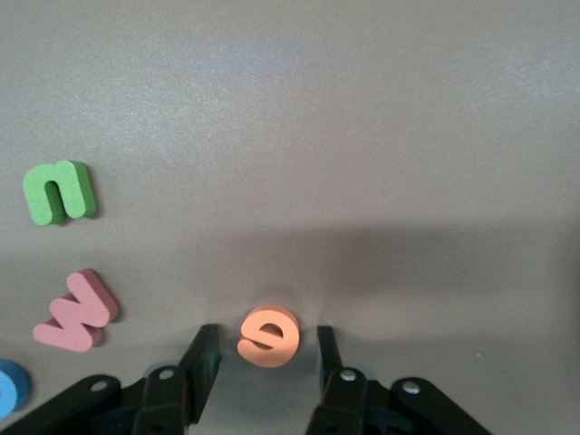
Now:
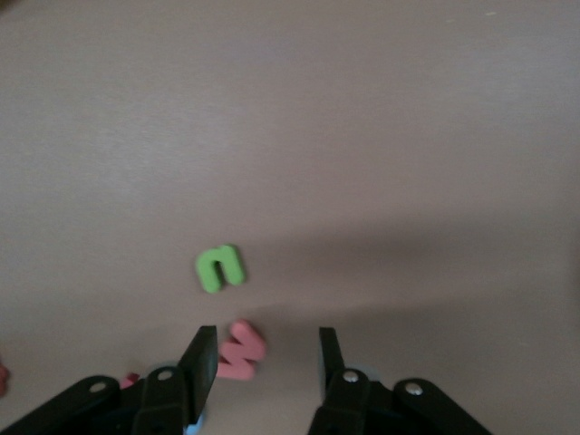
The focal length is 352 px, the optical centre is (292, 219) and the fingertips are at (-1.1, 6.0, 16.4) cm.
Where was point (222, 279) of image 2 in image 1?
[60, 209]
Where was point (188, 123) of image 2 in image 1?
out of view
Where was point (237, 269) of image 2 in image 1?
[82, 197]
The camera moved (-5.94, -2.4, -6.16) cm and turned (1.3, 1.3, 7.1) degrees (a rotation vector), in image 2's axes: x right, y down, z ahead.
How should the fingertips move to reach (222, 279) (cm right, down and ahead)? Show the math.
In image 1: (60, 209)
Lens distortion: small
Corrected for the turn = (60, 209) rotated by (-1.3, -1.3, -7.1) degrees = (49, 247)
Shift in x = 49 - 222 = -173 px
Pixels from centre = 49 - 292 = -243 px
Depth = (focal length · move right - pixels from centre · move ahead) / shift = (352 · (-5.94) - (-243) · (-6.16)) / (-173) = (-2090.88 - 1496.88) / (-173) = -3587.76 / (-173) = 20.7 cm
Right of the camera = (x - centre x) · depth / focal length = (222 - 292) · 20.7 / 352 = -4.1 cm
Down from the camera = (y - centre y) · depth / focal length = (279 - 219) · 20.7 / 352 = 3.5 cm
From the fingertips = (right, down, depth) - fingertips = (-4.1, 3.5, 20.7) - (-1.1, 6.0, 16.4) = (-3.0, -2.5, 4.3) cm
Between the fingers? no
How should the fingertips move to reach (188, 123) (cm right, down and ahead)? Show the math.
In image 1: out of view, so can't triangulate
Estimated depth ≈ 20.2 cm
Right of the camera = (x - centre x) · depth / focal length = (188 - 292) · 20.2 / 352 = -6.0 cm
Down from the camera = (y - centre y) · depth / focal length = (123 - 219) · 20.2 / 352 = -5.5 cm
From the fingertips = (right, down, depth) - fingertips = (-6.0, -5.5, 20.2) - (-1.1, 6.0, 16.4) = (-4.9, -11.5, 3.8) cm
Between the fingers? no
